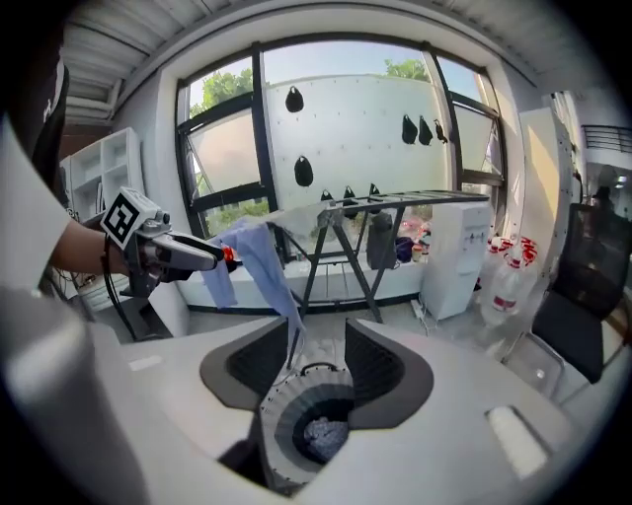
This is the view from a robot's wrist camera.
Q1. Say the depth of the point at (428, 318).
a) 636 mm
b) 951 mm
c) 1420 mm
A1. b)

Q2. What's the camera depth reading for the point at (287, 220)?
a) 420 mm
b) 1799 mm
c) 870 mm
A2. a)

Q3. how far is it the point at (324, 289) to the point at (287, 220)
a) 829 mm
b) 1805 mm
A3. a)

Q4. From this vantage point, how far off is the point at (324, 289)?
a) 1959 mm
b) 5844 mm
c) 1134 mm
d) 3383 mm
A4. c)

